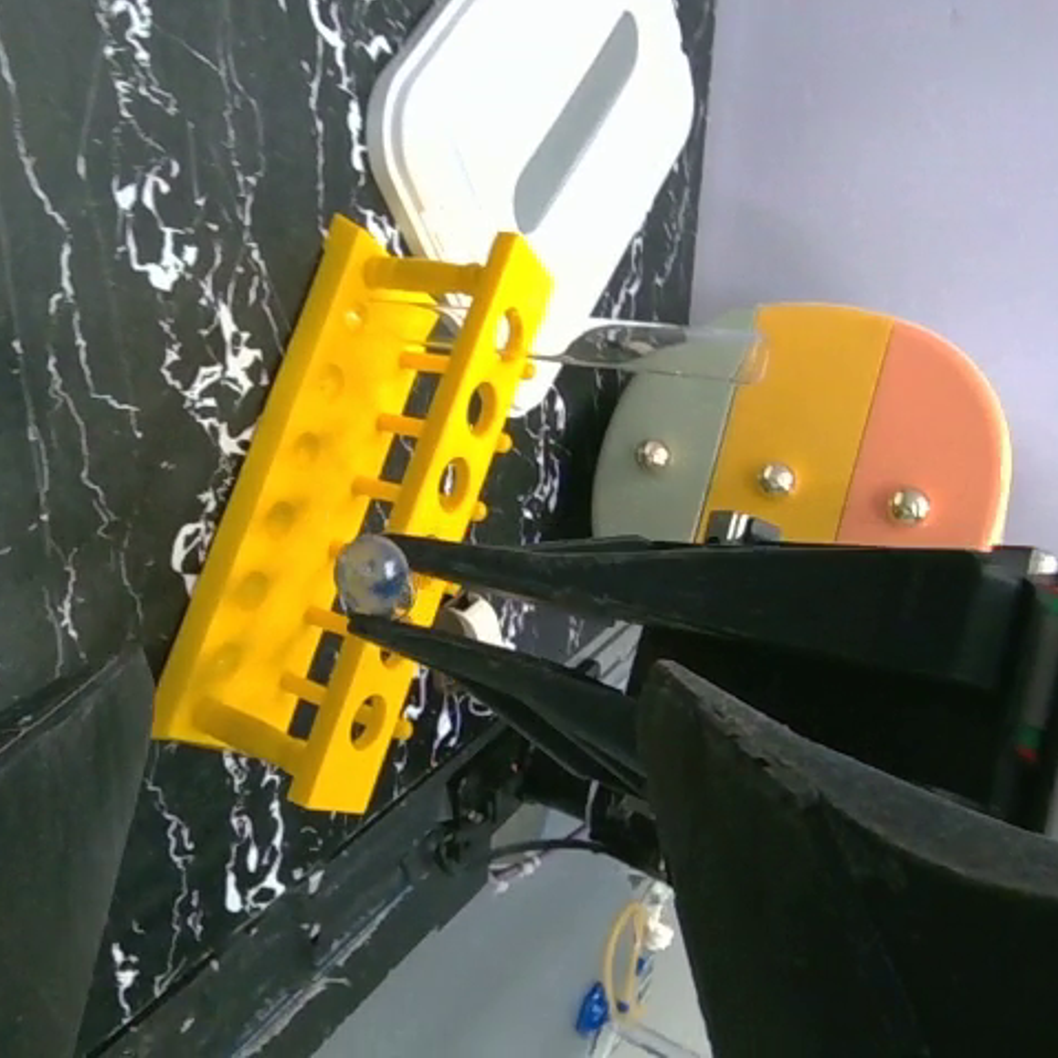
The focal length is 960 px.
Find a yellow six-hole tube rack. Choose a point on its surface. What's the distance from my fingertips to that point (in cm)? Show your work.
Where the fingertips would meet: pixel (385, 651), depth: about 14.9 cm
Yellow six-hole tube rack: pixel (239, 683), depth: about 40.7 cm
Forward = object depth - fingertip depth = 40.7 - 14.9 = 25.8 cm
Right of the fingertips: about -6.6 cm
Down from the fingertips: about 4.5 cm
Total distance = sqrt(forward^2 + right^2 + down^2) = sqrt(25.8^2 + (-6.6)^2 + 4.5^2) = 27.0 cm
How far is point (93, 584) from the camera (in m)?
0.353
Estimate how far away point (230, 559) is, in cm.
39.0
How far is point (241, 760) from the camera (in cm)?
44.3
